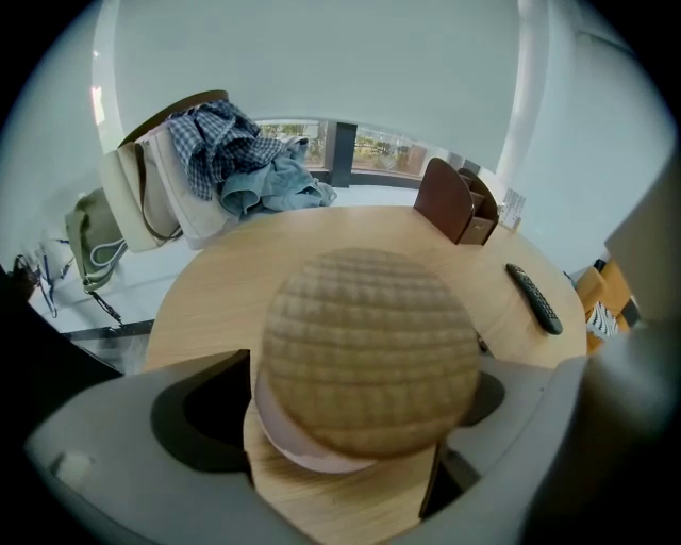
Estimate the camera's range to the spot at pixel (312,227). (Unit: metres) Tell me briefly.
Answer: 0.241 meters or so.
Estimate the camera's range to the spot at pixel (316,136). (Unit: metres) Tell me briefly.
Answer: 0.486 meters or so.
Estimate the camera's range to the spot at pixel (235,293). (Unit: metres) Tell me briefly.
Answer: 0.146 meters or so.
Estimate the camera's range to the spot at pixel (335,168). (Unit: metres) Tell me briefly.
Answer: 0.541 meters or so.
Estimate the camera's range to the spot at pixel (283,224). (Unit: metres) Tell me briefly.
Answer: 0.239 meters or so.
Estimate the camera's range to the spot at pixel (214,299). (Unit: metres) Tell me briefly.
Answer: 0.138 meters or so.
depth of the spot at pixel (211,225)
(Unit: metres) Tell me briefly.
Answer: 0.247 meters from the camera.
